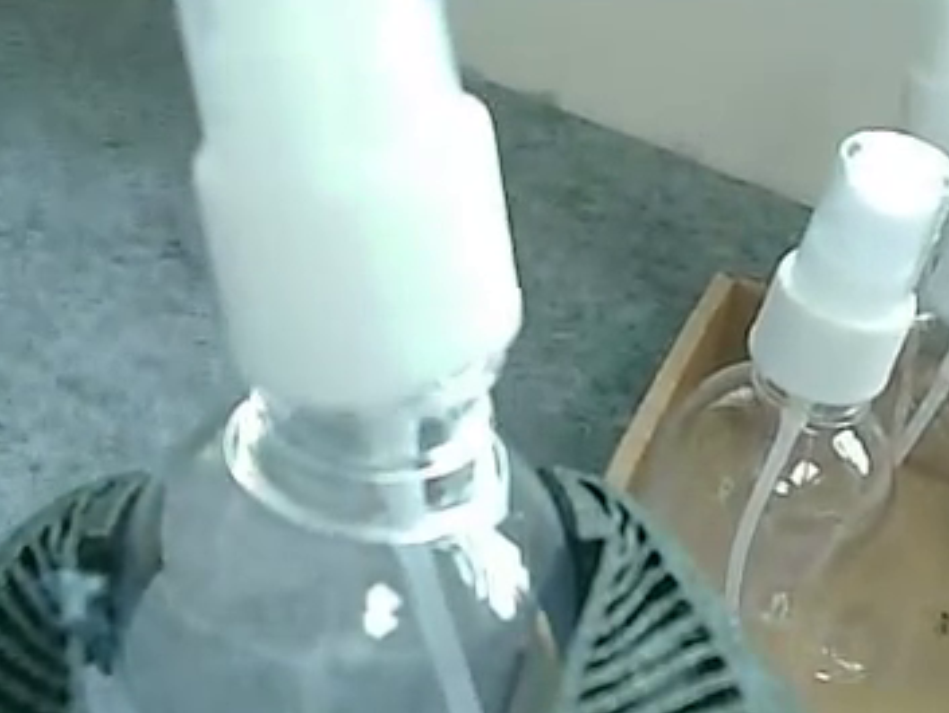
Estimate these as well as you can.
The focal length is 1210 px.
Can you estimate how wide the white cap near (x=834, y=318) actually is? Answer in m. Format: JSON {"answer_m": 0.018}
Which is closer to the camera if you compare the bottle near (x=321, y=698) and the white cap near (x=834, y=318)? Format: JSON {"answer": "bottle"}
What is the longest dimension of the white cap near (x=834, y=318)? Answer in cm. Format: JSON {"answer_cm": 4.6}
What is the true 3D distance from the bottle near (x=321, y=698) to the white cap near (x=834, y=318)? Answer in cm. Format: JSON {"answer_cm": 12.3}
